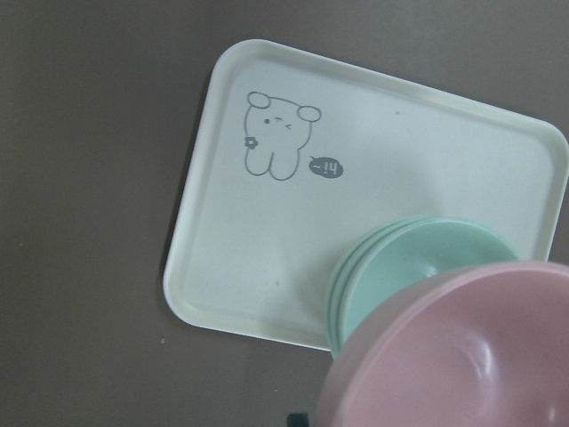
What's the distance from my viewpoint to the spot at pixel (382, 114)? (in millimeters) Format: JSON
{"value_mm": 337}
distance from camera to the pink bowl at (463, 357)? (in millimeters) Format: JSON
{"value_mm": 204}
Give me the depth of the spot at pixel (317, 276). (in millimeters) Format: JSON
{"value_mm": 336}
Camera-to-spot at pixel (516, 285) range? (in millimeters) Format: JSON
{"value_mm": 180}
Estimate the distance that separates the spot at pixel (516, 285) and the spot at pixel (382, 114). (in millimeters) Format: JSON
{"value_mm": 194}
